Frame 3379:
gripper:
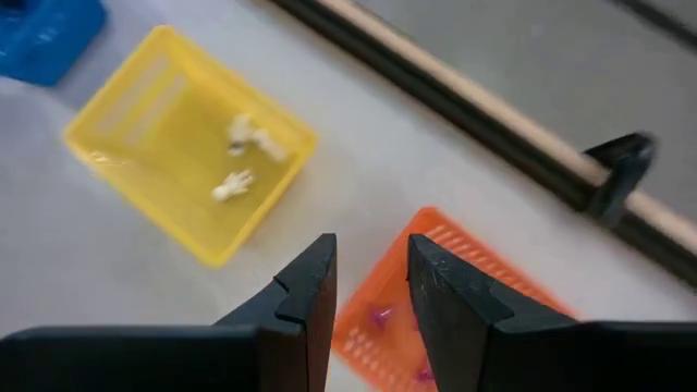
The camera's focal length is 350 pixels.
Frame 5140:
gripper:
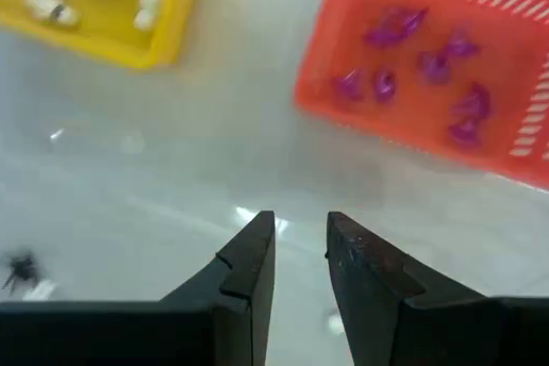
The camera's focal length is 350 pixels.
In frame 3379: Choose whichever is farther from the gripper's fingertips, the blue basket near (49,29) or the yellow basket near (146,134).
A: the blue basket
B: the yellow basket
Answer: A
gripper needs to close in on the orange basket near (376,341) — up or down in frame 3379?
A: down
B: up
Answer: A
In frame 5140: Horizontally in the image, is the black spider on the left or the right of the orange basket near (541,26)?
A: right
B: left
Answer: B
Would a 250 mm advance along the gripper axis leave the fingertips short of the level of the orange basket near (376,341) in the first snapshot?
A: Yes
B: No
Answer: B
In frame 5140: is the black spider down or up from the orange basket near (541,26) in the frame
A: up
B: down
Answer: B
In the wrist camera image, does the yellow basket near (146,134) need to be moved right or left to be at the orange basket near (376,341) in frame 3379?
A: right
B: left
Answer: A
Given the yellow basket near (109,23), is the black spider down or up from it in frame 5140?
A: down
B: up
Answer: A
